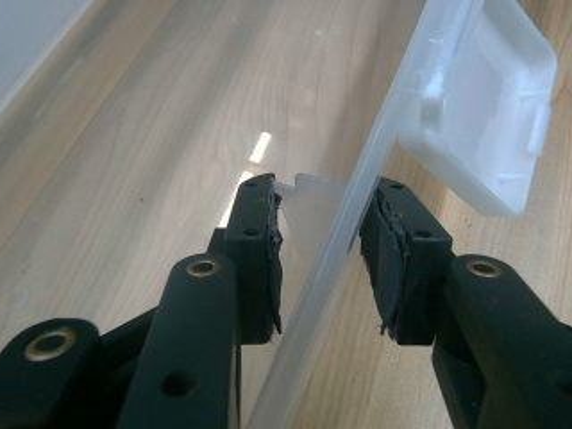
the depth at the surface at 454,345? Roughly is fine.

73 millimetres

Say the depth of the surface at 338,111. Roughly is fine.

212 millimetres

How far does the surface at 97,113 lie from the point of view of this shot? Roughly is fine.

233 millimetres

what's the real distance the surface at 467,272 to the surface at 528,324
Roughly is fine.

15 millimetres

